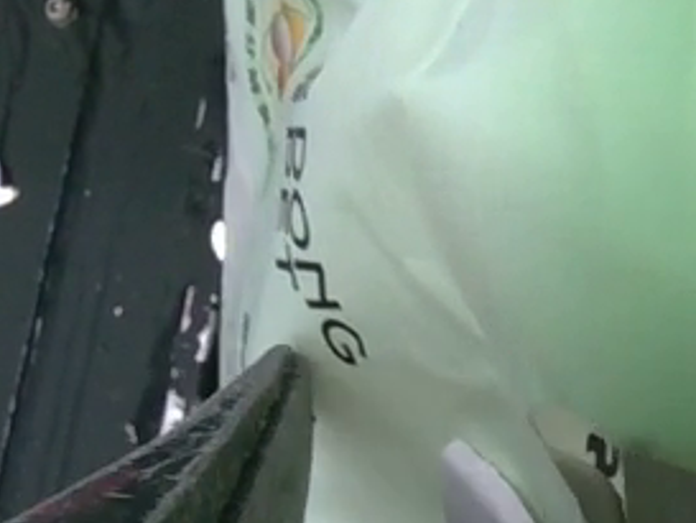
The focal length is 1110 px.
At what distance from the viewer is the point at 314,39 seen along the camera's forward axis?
0.163 meters

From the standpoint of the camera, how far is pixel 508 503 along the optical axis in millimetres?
123

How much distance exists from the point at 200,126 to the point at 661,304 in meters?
0.306

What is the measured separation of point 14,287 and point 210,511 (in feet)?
0.987

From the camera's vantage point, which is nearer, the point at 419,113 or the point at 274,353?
the point at 419,113

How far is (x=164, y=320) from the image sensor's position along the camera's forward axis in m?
0.377

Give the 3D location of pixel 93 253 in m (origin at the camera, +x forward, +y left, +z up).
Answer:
(0.384, 0.083, 0.003)

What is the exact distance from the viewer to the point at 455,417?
0.421 feet

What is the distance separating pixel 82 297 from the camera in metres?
0.384

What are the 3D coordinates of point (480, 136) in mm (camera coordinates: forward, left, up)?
(99, -12, 11)

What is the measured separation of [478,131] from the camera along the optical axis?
10.0 cm

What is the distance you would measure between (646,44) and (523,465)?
5.3 cm

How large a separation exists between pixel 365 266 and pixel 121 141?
0.272 m

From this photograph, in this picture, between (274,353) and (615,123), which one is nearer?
(615,123)

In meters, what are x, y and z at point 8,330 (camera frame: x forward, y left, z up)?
(0.387, 0.111, -0.022)

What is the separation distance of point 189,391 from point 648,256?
299mm

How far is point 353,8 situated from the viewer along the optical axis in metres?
0.139

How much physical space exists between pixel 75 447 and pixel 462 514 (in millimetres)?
272

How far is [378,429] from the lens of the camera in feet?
0.472

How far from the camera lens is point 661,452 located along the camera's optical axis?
0.095 meters
